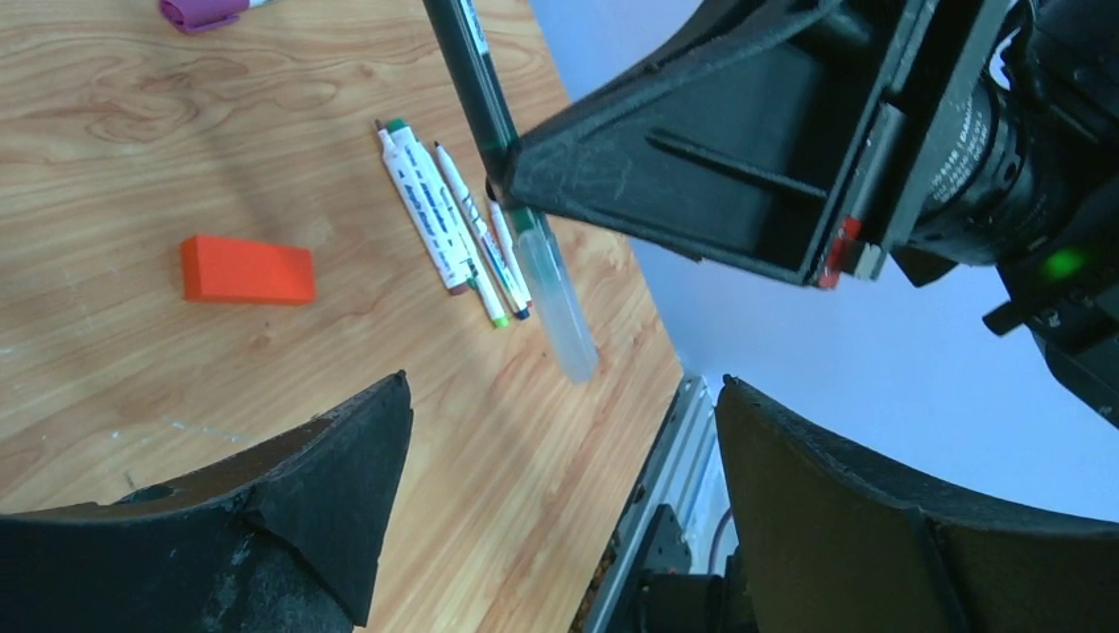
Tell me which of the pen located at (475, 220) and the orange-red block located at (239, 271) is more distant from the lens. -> Probably the pen.
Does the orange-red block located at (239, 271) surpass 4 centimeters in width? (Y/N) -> N
